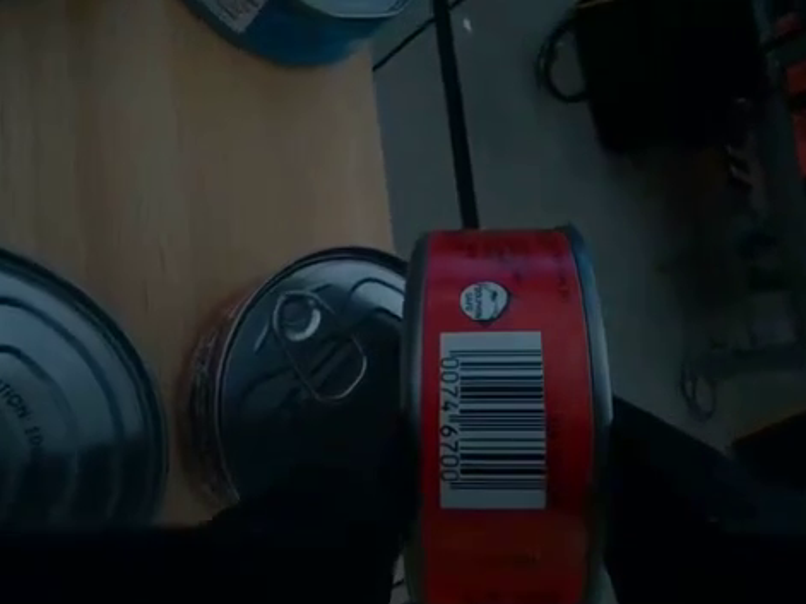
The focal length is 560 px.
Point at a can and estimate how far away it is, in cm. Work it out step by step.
Pixel: (509, 402)
Opposite edges: (411, 420), (610, 420)
Span in pixels = 610 - 411 = 199 px
Real span ~ 3.1 cm
Depth = focal length * real span / span in pixels = 560 * 3.1 / 199 = 8.7 cm
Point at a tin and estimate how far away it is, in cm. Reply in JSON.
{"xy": [291, 378], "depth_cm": 13.2}
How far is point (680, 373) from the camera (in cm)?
212.7
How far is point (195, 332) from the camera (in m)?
0.149
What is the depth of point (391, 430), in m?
0.086
